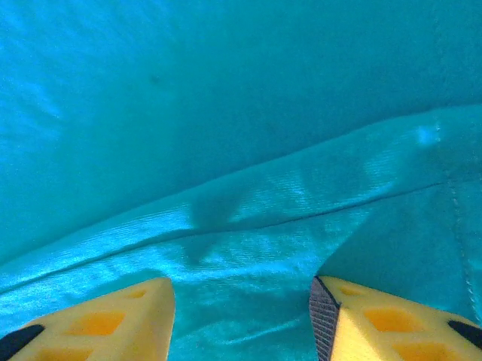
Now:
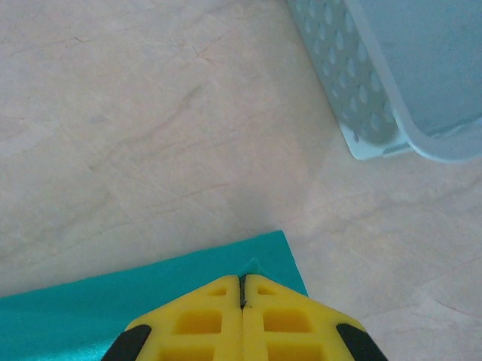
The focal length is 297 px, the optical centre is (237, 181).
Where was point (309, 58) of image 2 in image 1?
out of view
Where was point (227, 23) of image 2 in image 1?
out of view
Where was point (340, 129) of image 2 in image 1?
out of view
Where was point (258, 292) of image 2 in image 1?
on the gripper
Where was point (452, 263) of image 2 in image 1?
out of view
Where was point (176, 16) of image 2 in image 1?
out of view
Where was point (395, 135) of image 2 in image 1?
out of view
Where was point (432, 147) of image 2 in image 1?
out of view
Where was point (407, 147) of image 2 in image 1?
out of view
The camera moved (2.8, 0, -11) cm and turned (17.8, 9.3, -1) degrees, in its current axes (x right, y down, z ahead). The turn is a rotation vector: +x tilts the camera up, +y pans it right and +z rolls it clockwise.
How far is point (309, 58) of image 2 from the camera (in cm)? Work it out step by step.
Match in image 1: out of view, so can't triangulate
Estimated depth ≈ 20.2 cm
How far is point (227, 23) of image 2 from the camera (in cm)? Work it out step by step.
Match in image 1: out of view, so can't triangulate
Estimated depth ≈ 20.6 cm
